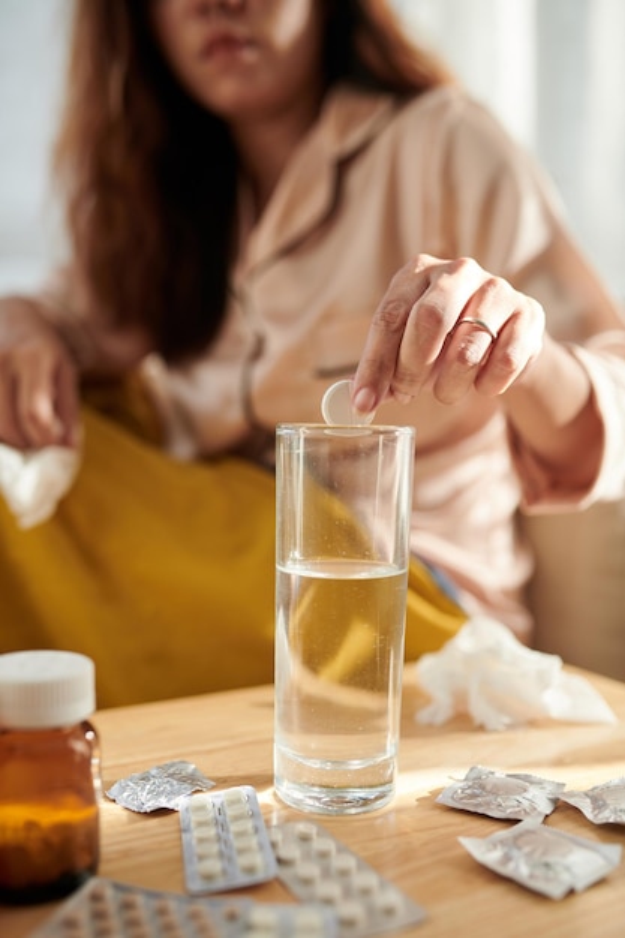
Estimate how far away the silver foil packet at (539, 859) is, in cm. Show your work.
Opposite edges: (458, 837), (600, 880)
Actual size ≈ 7.0 cm
Size in the image = √((600 − 458)² + (880 − 837)²) = 148 px
Focal length ≈ 1020 px
Distance from the camera = focal length × actual size ÷ size in the image = 1020 × 7.0 ÷ 148 = 48.2 cm
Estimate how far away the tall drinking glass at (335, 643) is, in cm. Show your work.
Opposite edges: (345, 428), (340, 815)
Actual size ≈ 20.6 cm
Size in the image = √((345 − 340)² + (815 − 428)²) = 387 px
Distance from the camera = focal length × actual size ÷ size in the image = 1020 × 20.6 ÷ 387 = 54.3 cm
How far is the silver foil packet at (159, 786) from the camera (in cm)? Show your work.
Opposite edges: (105, 793), (214, 784)
Actual size ≈ 6.2 cm
Size in the image = √((214 − 105)² + (793 − 784)²) = 109 px
Distance from the camera = focal length × actual size ÷ size in the image = 1020 × 6.2 ÷ 109 = 58.0 cm
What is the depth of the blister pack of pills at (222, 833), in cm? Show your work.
Opposite edges: (214, 791), (234, 889)
Actual size ≈ 4.9 cm
Size in the image = √((234 − 214)² + (889 − 791)²) = 100 px
Distance from the camera = focal length × actual size ÷ size in the image = 1020 × 4.9 ÷ 100 = 50.0 cm
